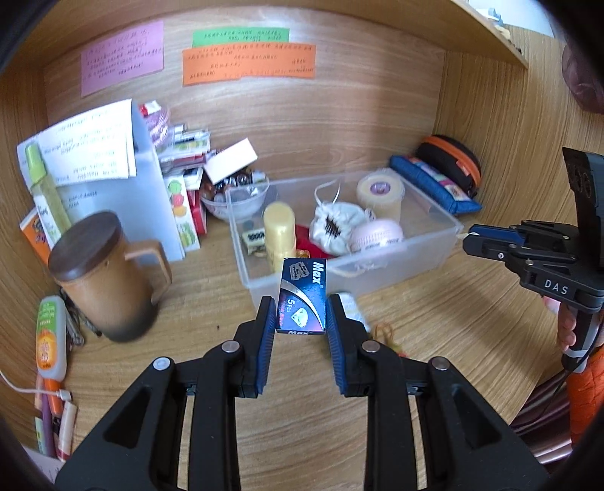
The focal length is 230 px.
So how far away from us is the spot at pixel (x=382, y=98) in this picture (cm)? Number only.
37.0
does the camera sit more than 3.6 cm from the spot at pixel (x=447, y=388)
Write 1 for yes and 0 for no.
1
Estimate the real-world distance between the spot at pixel (x=269, y=165) and the spot at pixel (x=299, y=196). In cm, please. Number only.
11.3
Is the gap between the camera and the spot at pixel (x=269, y=165) smaller than 22 cm? Write 1 for yes and 0 for no.
0
Report the depth value at the spot at pixel (x=300, y=158). In cm, please. Number only.
40.2
Please report the distance between the lens and the spot at pixel (x=316, y=408). In cm, please. Number only.
15.9
Is the spot at pixel (x=299, y=196) less than 60 cm from the camera? Write 1 for yes and 0 for no.
1
